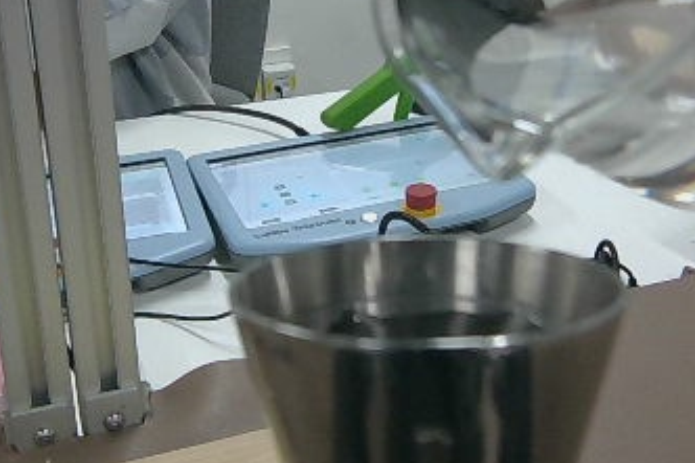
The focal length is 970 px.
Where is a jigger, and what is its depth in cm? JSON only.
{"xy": [423, 369], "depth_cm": 10.8}
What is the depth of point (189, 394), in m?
0.508
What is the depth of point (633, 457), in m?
0.470
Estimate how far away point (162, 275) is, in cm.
80.3
